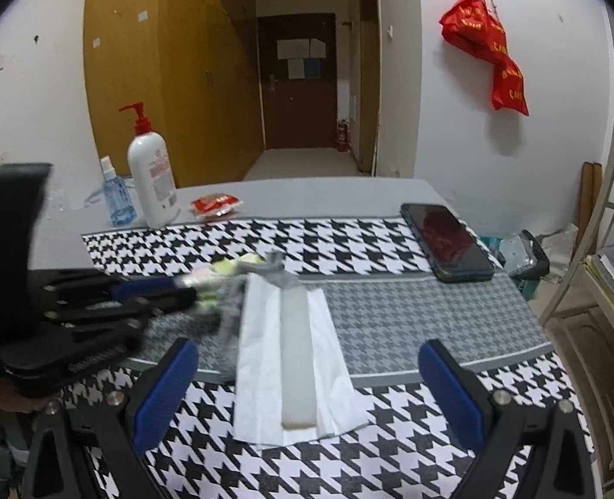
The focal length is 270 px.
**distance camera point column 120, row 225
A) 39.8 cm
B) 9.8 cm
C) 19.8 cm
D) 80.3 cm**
A) 39.8 cm

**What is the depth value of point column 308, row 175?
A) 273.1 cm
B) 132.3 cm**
A) 273.1 cm

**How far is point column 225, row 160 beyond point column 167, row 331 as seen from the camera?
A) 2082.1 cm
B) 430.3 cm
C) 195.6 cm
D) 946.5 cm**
C) 195.6 cm

